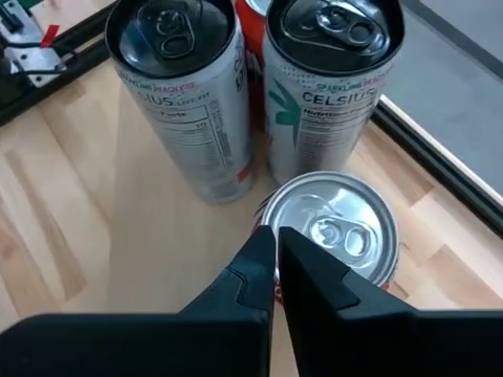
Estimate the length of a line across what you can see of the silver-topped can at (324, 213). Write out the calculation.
Real span: about 5.3 cm
Opposite edges: (274, 193), (398, 244)
Apparent span = sqrt((398 - 274)^2 + (244 - 193)^2) = 134 px
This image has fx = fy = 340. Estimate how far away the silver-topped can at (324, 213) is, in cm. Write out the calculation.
Depth = focal length * real span / apparent span = 340 * 5.3 / 134 = 13.4 cm
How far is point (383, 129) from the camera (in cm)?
44.8
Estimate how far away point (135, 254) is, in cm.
26.4
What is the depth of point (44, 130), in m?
0.485
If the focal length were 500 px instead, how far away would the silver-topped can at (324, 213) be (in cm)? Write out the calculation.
Depth = focal length * real span / apparent span = 500 * 5.3 / 134 = 19.8 cm
